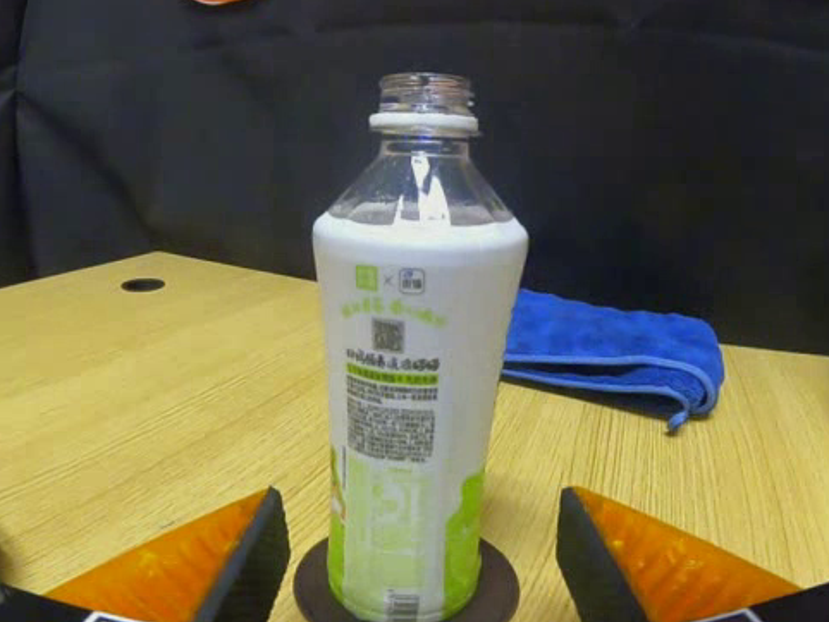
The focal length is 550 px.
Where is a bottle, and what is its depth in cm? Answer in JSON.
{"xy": [415, 237], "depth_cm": 11.9}
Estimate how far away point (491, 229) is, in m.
0.125
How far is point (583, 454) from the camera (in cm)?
27.8
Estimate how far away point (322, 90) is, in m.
0.511
